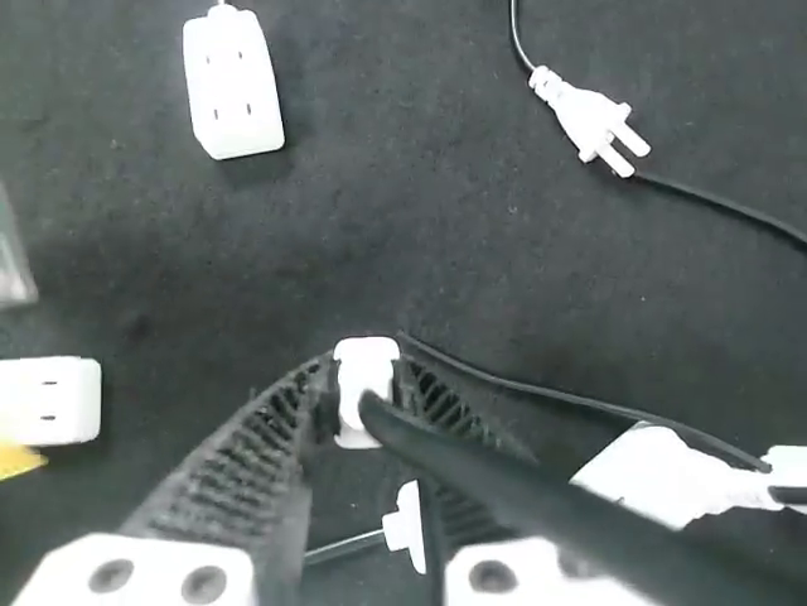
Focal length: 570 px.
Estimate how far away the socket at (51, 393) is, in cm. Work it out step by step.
Physical size ~ 3.1 cm
Edge pixels: (51, 356), (51, 446)
Size in the image = 446 - 356 = 90 px
Distance from the camera = focal length * physical size / size in the image = 570 * 3.1 / 90 = 19.6 cm
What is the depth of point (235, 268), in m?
0.219
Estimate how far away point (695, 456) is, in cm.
18.3
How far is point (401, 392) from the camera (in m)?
0.120
